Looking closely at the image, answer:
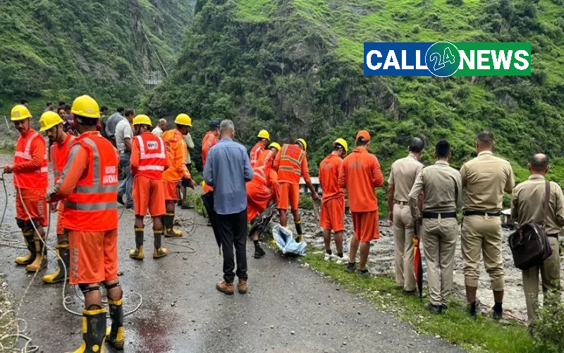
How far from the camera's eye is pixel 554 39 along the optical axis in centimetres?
3566

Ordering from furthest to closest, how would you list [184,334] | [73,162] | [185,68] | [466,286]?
[185,68] > [466,286] > [184,334] > [73,162]

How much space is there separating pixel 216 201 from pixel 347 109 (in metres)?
23.1

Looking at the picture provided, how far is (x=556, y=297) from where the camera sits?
411cm

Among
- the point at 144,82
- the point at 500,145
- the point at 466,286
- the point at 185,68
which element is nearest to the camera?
the point at 466,286

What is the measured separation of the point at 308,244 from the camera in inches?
369

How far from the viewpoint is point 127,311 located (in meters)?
4.76

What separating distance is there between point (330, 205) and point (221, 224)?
2.64 metres

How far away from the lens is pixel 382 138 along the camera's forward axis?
25.1m

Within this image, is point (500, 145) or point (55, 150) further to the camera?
point (500, 145)

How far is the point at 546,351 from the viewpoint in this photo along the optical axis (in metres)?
3.90

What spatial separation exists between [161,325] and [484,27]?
124 feet

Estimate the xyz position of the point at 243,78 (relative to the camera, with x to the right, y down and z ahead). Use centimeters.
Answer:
(-278, -706, 3009)

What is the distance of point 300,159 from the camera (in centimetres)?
798

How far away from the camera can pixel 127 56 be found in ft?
157

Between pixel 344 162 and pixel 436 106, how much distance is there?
23.1 meters

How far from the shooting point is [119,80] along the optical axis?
43469mm

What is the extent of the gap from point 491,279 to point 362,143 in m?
2.58

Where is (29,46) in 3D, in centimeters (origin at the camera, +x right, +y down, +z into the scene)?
(-2278, -1166, 3750)

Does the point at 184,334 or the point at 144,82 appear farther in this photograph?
the point at 144,82

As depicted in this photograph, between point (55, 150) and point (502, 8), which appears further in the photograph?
point (502, 8)

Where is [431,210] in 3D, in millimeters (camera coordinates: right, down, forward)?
(1839, 413, 5133)

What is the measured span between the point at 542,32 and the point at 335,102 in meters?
21.4
